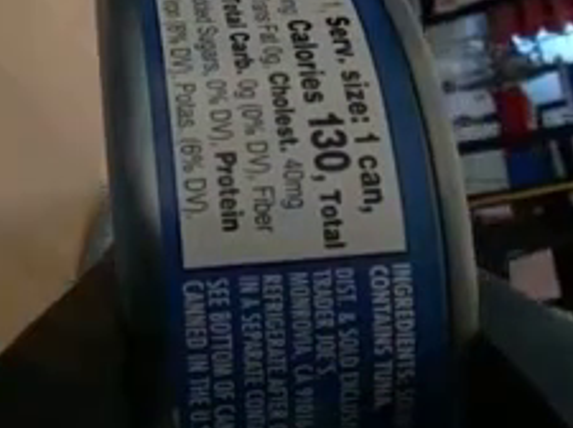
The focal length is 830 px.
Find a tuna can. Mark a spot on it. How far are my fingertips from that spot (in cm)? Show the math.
Where the fingertips would meet: at (267, 274), depth: about 10.9 cm
Tuna can: at (286, 182), depth: about 8.2 cm
Ahead = object depth - fingertip depth = 8.2 - 10.9 = -2.7 cm
Right of the fingertips: about -0.1 cm
Down from the fingertips: about -1.4 cm
Distance = sqrt(ahead^2 + right^2 + down^2) = sqrt((-2.7)^2 + (-0.1)^2 + (-1.4)^2) = 3.0 cm
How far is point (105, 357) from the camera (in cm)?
7.2
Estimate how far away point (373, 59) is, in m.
0.089
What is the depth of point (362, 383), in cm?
8.0
